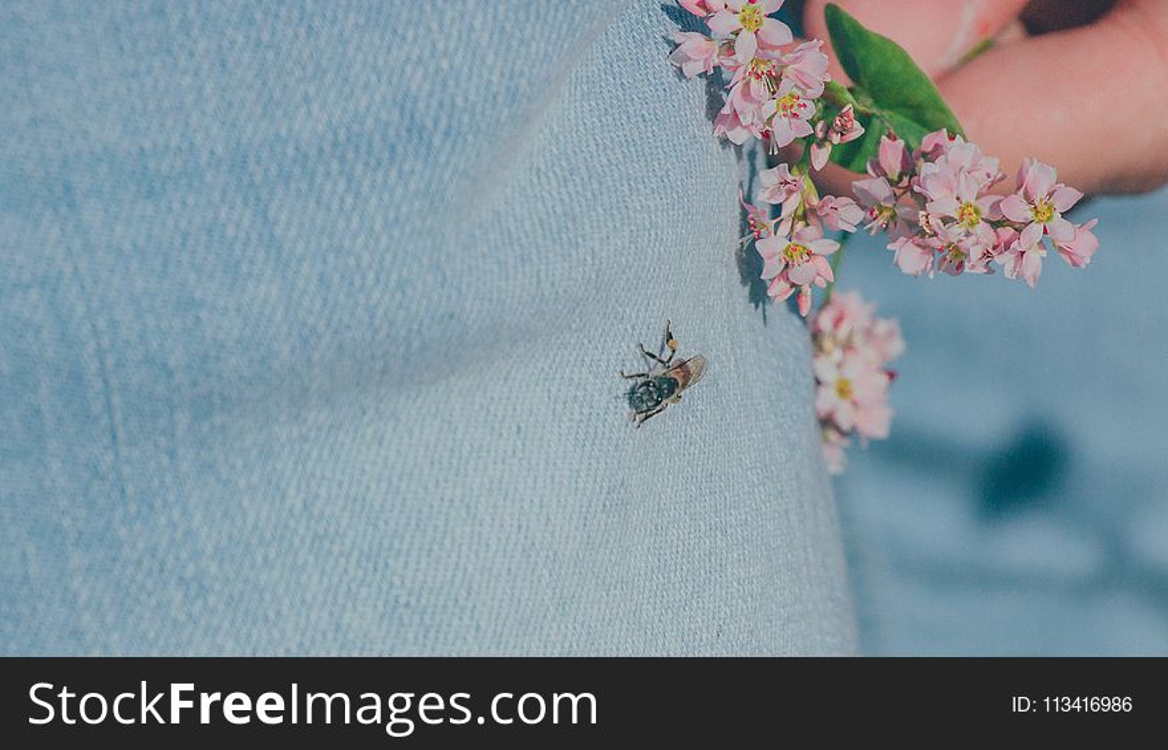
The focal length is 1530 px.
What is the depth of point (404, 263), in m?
0.14
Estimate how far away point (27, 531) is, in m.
0.14
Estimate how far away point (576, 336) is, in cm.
14.9
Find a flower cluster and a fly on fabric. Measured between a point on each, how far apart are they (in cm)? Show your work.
Flower cluster: at (966, 210), depth ≈ 14.6 cm
Fly on fabric: at (661, 378), depth ≈ 15.2 cm
Difference across the image ≈ 3.3 cm
Depth difference = 15.2 - 14.6 = 0.6 cm
Distance = sqrt(difference across the image^2 + depth difference^2) = sqrt(3.3^2 + 0.6^2) = 3.4 cm
